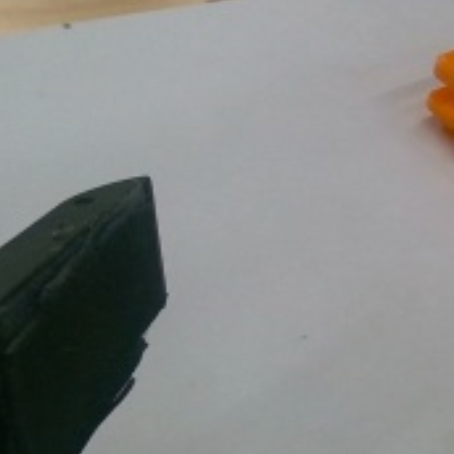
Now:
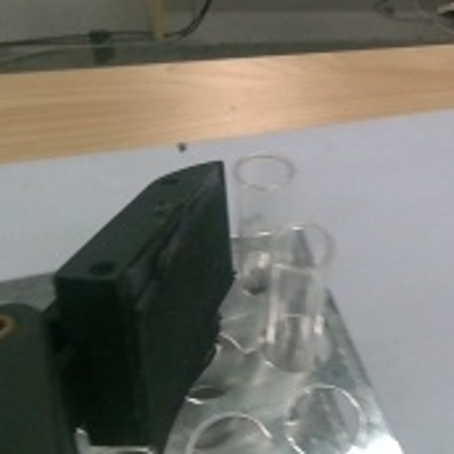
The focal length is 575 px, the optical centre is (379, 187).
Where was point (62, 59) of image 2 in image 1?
out of view
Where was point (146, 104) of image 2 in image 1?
out of view
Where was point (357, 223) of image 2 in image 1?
out of view
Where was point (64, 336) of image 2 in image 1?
on the gripper
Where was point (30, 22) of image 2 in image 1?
out of view
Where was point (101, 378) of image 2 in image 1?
on the gripper
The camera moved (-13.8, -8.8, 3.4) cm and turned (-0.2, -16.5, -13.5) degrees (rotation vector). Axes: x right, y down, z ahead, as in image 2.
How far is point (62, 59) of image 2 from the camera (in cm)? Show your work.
Same point in image 1: out of view, so can't triangulate
Estimated depth ≈ 138.0 cm
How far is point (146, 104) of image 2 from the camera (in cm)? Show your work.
Same point in image 1: out of view, so can't triangulate
Estimated depth ≈ 35.2 cm
